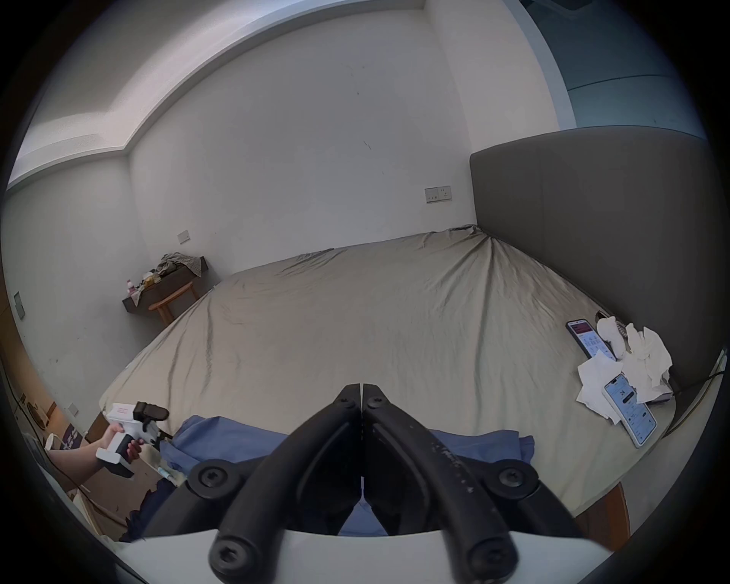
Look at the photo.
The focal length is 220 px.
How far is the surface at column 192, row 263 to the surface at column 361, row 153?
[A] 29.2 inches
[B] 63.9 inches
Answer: B
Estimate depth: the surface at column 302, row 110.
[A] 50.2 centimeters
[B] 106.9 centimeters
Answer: B
